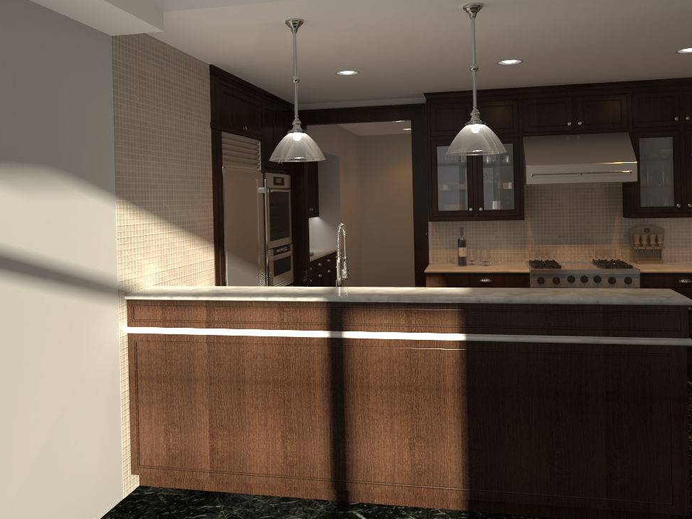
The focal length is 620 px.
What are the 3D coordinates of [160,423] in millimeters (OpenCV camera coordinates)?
(-1014, 890, 3512)

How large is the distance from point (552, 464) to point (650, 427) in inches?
19.0

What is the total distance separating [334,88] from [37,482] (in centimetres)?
392

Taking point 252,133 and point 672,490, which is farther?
point 252,133

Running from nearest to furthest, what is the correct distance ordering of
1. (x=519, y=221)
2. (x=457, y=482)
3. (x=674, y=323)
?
(x=674, y=323) < (x=457, y=482) < (x=519, y=221)

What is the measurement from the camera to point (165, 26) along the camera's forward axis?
3454mm

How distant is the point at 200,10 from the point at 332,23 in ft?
2.45

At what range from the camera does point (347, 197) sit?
355 inches

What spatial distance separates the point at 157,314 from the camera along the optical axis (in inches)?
136

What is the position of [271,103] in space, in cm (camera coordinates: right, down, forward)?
(-71, -148, 583)

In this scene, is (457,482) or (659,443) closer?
(659,443)

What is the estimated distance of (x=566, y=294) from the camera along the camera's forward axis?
308 cm

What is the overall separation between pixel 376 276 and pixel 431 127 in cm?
446

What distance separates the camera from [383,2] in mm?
3109

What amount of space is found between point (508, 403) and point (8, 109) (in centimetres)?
262

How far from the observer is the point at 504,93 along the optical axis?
19.1 feet

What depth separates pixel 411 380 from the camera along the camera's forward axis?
126 inches

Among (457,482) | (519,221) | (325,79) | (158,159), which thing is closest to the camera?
(457,482)

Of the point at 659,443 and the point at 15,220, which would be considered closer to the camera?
the point at 15,220

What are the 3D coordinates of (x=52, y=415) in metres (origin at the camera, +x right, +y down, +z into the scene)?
(-1.33, 0.70, 2.91)

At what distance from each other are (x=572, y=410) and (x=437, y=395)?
638 mm

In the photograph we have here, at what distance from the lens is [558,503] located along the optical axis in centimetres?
310

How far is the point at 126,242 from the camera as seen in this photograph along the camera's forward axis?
3.45m
